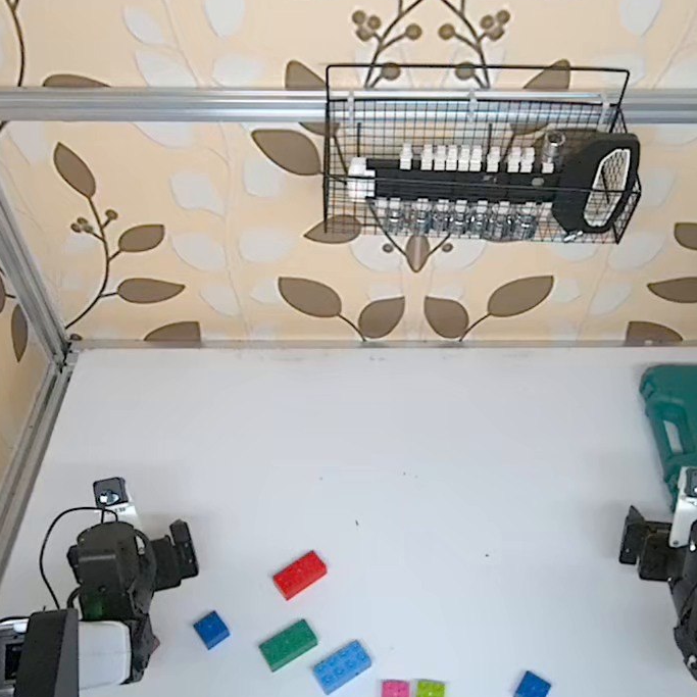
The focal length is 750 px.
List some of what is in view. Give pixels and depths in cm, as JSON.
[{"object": "black socket set holder", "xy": [582, 182], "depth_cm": 84.9}]
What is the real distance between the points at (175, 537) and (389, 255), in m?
0.53
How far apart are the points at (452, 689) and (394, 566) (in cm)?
16.9
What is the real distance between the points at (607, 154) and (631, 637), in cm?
56.5
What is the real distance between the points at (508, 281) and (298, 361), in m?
0.35
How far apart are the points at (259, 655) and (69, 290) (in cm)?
66.1
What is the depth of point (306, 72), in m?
0.92
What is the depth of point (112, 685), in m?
0.67
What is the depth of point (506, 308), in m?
1.20
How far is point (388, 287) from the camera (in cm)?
116.9
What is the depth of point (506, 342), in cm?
125.4
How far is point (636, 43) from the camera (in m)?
0.89
